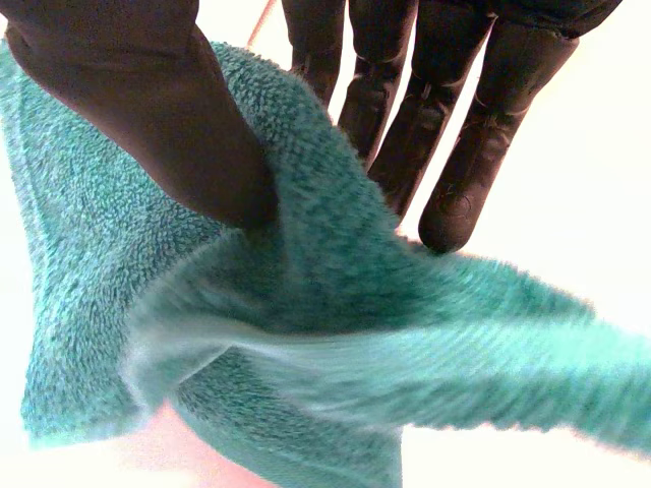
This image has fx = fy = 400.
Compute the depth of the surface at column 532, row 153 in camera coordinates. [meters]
0.60

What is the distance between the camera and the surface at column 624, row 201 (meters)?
0.54

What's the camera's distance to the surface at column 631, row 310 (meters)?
0.54

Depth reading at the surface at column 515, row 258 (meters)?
0.63

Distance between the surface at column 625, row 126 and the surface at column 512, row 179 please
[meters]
0.15

